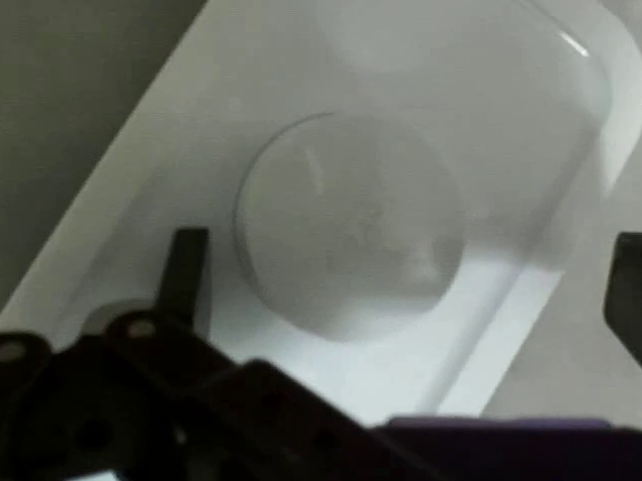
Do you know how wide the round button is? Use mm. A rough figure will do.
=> My estimate is 56 mm.
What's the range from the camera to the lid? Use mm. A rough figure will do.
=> Approximately 186 mm.
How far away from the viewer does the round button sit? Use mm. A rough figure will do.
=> Roughly 183 mm from the viewpoint.
